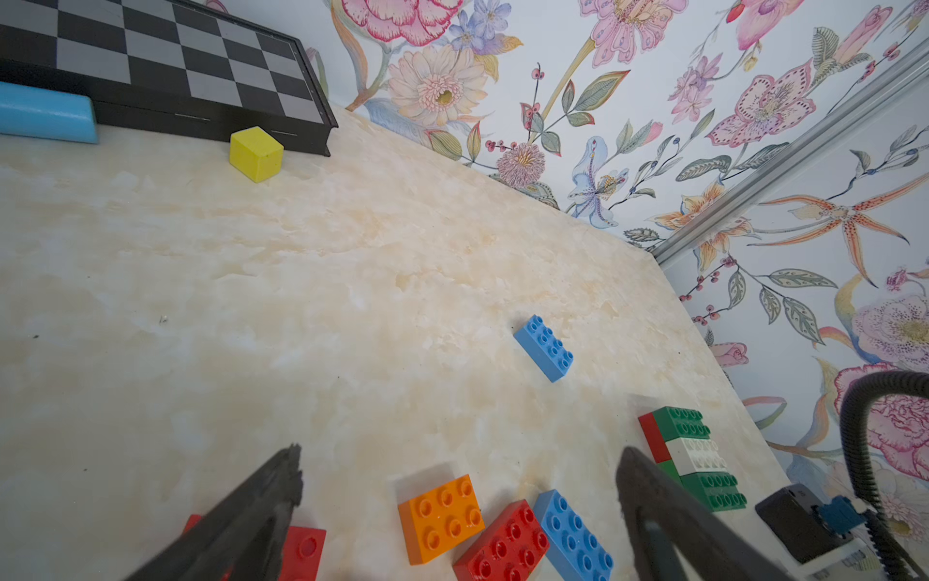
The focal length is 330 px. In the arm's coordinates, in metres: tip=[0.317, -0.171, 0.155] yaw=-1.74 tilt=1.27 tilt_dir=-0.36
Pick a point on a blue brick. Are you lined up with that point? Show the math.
Blue brick: pixel (578, 558)
Going straight down, the gripper lands at: (331, 537)
Offset right in the image ≈ 0.171 m
Offset up in the image ≈ -0.004 m
Image right, in the arm's axes = (cos(yaw), sin(yaw)) = (cos(-1.74), sin(-1.74)) = (-0.168, -0.986)
Image up, in the arm's axes = (-sin(yaw), cos(yaw)) = (0.986, -0.168)
Move = offset right * image right + offset up * image up = 0.171 * (-0.168, -0.986) + (-0.004) * (0.986, -0.168) = (-0.033, -0.168) m
Goal = tip + move = (0.317, -0.171) + (-0.033, -0.168) = (0.284, -0.339) m
Distance to move = sqrt((-0.033)^2 + (-0.168)^2) = 0.171 m
Lined up (within 0.02 m)? 0.171 >= 0.02, so no
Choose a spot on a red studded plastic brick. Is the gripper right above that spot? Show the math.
Red studded plastic brick: pixel (504, 555)
Going straight down, the gripper lands at: (331, 537)
Offset right in the image ≈ 0.105 m
Offset up in the image ≈ -0.005 m
Image right, in the arm's axes = (cos(yaw), sin(yaw)) = (cos(-1.74), sin(-1.74)) = (-0.168, -0.986)
Image up, in the arm's axes = (-sin(yaw), cos(yaw)) = (0.986, -0.168)
Move = offset right * image right + offset up * image up = 0.105 * (-0.168, -0.986) + (-0.005) * (0.986, -0.168) = (-0.023, -0.103) m
Goal = tip + move = (0.317, -0.171) + (-0.023, -0.103) = (0.294, -0.274) m
Distance to move = sqrt((-0.023)^2 + (-0.103)^2) = 0.106 m
Lined up (within 0.02 m)? 0.106 >= 0.02, so no
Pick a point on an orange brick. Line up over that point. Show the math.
Orange brick: pixel (440, 519)
Going straight down, the gripper lands at: (331, 537)
Offset right in the image ≈ 0.059 m
Offset up in the image ≈ 0.010 m
Image right, in the arm's axes = (cos(yaw), sin(yaw)) = (cos(-1.74), sin(-1.74)) = (-0.168, -0.986)
Image up, in the arm's axes = (-sin(yaw), cos(yaw)) = (0.986, -0.168)
Move = offset right * image right + offset up * image up = 0.059 * (-0.168, -0.986) + 0.010 * (0.986, -0.168) = (0.000, -0.060) m
Goal = tip + move = (0.317, -0.171) + (0.000, -0.060) = (0.317, -0.231) m
Distance to move = sqrt(0.000^2 + (-0.060)^2) = 0.060 m
Lined up to begin with (within 0.02 m)? 0.060 >= 0.02, so no
